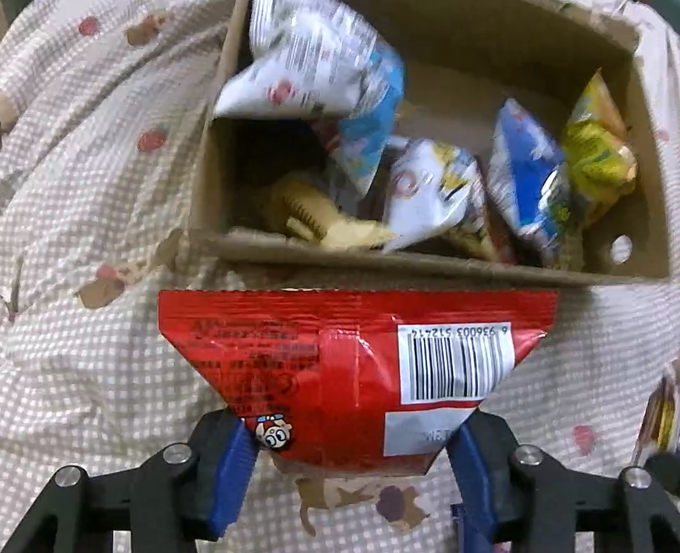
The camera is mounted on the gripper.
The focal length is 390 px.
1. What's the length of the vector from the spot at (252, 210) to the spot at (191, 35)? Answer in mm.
About 221 millimeters
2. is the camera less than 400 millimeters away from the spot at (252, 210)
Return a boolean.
True
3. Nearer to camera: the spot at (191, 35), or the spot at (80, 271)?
The spot at (80, 271)
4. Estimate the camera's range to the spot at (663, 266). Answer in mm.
About 189 millimeters
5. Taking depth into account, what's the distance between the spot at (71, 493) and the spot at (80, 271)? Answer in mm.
About 193 millimeters
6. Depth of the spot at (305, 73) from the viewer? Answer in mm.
About 143 millimeters
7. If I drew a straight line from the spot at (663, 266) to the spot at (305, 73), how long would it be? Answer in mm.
About 241 millimeters
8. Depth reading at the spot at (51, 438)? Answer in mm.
About 160 millimeters
